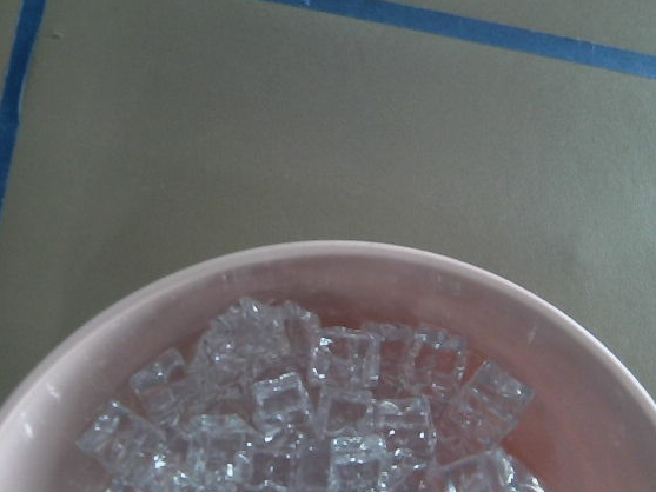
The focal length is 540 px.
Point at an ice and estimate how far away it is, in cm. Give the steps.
Position in the image: (359, 467)
Opposite edges: (330, 473), (388, 473)
Span in the image = 388 - 330 = 58 px
Real span: about 2.0 cm
Depth = focal length * real span / span in the image = 540 * 2.0 / 58 = 18.6 cm
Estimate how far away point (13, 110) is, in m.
0.23
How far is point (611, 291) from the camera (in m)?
0.24
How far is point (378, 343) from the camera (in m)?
0.19
